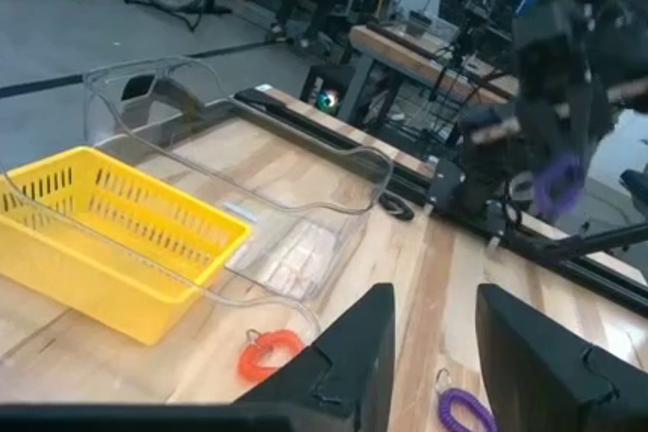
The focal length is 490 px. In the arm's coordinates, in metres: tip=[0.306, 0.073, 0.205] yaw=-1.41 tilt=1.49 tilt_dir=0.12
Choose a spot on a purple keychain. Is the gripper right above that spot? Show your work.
Purple keychain: at (453, 394)
Spot straight below the gripper: below the image
Error right in the image ≈ 0.124 m
Error up in the image ≈ 0.221 m
Image right, in the arm's axes = (cos(yaw), sin(yaw)) = (cos(-1.41), sin(-1.41)) = (0.160, -0.987)
Image up, in the arm's axes = (-sin(yaw), cos(yaw)) = (0.987, 0.160)
Move = error right × image right + error up × image up = 0.124 × (0.160, -0.987) + 0.221 × (0.987, 0.160) = (0.238, -0.087) m
New position = tip + move = (0.306, 0.073) + (0.238, -0.087) = (0.544, -0.014) m
Distance to move = √(0.238² + (-0.087)²) = 0.253 m
Lined up (within 0.02 m)? 0.253 ≥ 0.02, so no
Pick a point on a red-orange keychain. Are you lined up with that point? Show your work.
Red-orange keychain: at (274, 340)
Spot straight below the gripper: below the image
Error right in the image ≈ -0.032 m
Error up in the image ≈ 0.211 m
Image right, in the arm's axes = (cos(yaw), sin(yaw)) = (cos(-1.41), sin(-1.41)) = (0.160, -0.987)
Image up, in the arm's axes = (-sin(yaw), cos(yaw)) = (0.987, 0.160)
Move = error right × image right + error up × image up = -0.032 × (0.160, -0.987) + 0.211 × (0.987, 0.160) = (0.203, 0.065) m
New position = tip + move = (0.306, 0.073) + (0.203, 0.065) = (0.509, 0.138) m
Distance to move = √(0.203² + 0.065²) = 0.213 m
Lined up (within 0.02 m)? 0.213 ≥ 0.02, so no
